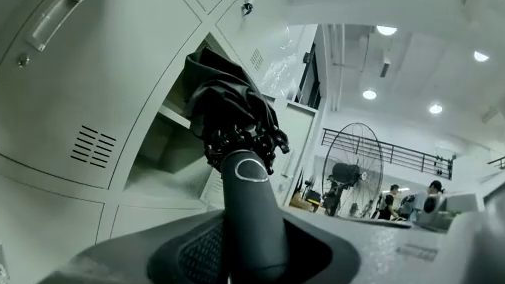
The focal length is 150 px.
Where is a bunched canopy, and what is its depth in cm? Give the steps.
Pixel: (233, 116)
Edge pixels: (193, 133), (263, 97)
Span in pixels = sqrt((263 - 193)**2 + (133 - 97)**2) = 79 px
Real span ~ 6.5 cm
Distance = focal length * real span / span in pixels = 150 * 6.5 / 79 = 12.3 cm
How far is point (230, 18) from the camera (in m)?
0.379
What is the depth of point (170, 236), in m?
0.060
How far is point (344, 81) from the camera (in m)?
4.258
